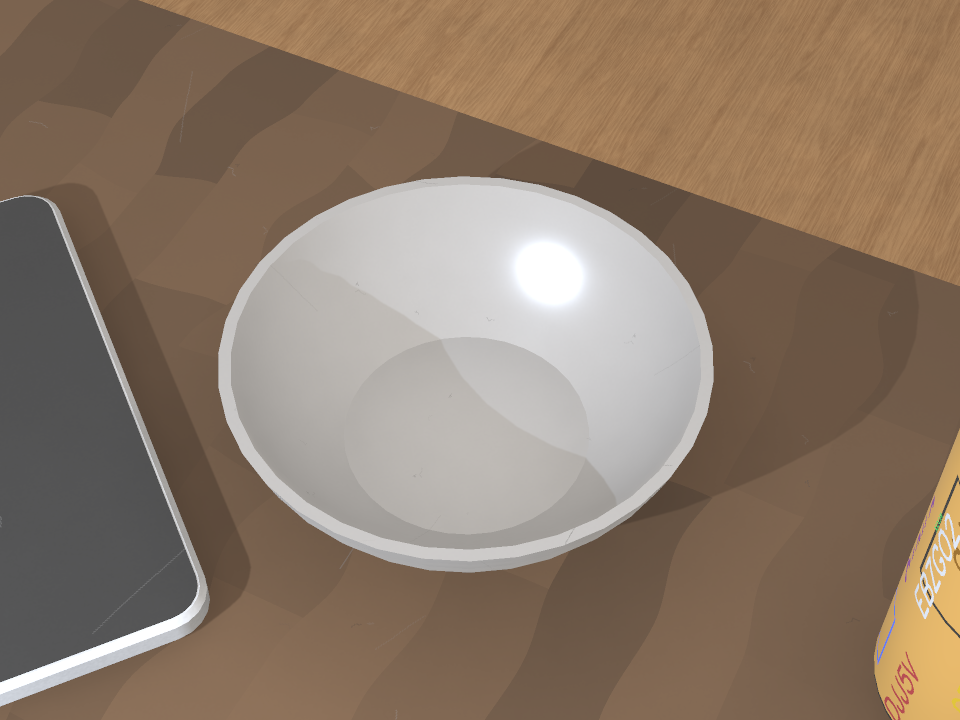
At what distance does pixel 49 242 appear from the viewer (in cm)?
44.5

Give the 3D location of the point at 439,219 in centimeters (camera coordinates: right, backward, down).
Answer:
(-1.1, -42.5, -3.7)

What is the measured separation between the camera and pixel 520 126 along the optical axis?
1.748 meters

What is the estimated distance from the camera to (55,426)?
15.95 inches

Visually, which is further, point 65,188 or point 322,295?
point 65,188

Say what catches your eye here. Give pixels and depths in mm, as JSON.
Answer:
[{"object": "bowl", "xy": [465, 372], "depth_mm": 422}]

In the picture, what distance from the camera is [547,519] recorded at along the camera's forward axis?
0.390 m

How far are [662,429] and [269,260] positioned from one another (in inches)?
4.22

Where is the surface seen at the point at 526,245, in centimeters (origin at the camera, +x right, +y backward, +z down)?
(1.2, -42.6, -3.1)

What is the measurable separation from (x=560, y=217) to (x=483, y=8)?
1.504 metres

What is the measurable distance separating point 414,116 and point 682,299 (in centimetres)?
13.2

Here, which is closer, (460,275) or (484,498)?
(484,498)

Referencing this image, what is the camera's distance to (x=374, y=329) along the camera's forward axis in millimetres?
425

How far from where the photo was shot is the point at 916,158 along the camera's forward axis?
1717 millimetres

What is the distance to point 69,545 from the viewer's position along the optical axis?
0.383 metres

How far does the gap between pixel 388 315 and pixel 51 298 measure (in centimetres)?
9.2

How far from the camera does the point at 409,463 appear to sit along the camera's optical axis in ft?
1.323

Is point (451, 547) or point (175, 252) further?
point (175, 252)
